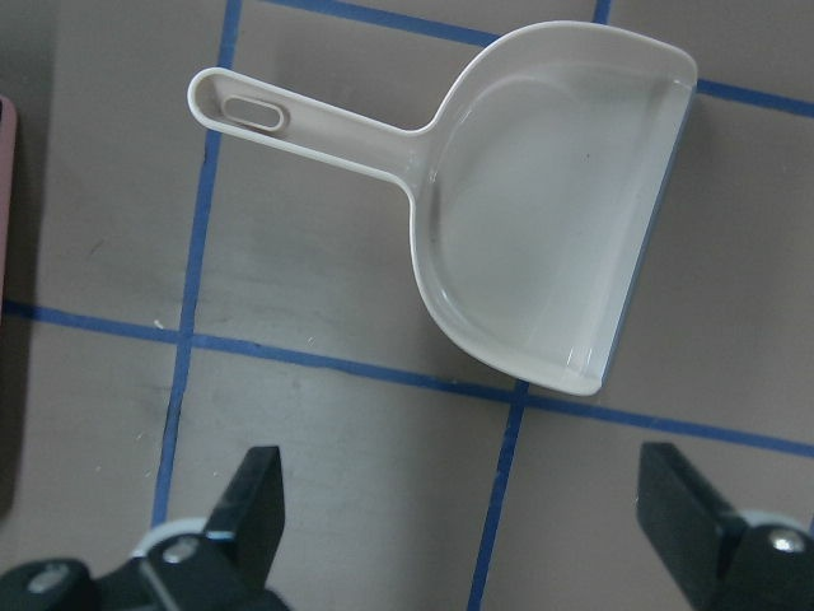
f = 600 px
Can you see if the pan at (532, 177) is left of the fingertips?
A) No
B) Yes
A
How much more must the gripper move forward for its fingers to be level with the pan at (532, 177)?
A) 0.55 metres
B) 0.27 metres
B
Gripper-frame vertical error to the pan at (532, 177)?
A) down by 0.07 metres
B) up by 0.07 metres
B
